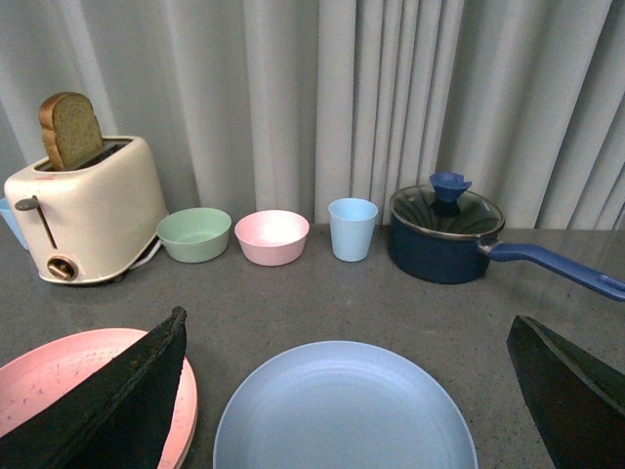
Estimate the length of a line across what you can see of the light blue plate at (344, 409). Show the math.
Physical size: about 21.1 cm
Opposite edges: (227, 405), (455, 405)
Size in pixels = 455 - 227 = 228 px
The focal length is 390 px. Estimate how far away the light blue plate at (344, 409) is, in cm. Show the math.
Distance = focal length * physical size / size in pixels = 390 * 21.1 / 228 = 36.1 cm
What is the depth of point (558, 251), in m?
0.634
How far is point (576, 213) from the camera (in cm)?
68.5
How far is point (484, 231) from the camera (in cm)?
52.5
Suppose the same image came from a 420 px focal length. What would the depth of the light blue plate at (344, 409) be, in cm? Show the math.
Distance = focal length * physical size / size in pixels = 420 * 21.1 / 228 = 38.9 cm
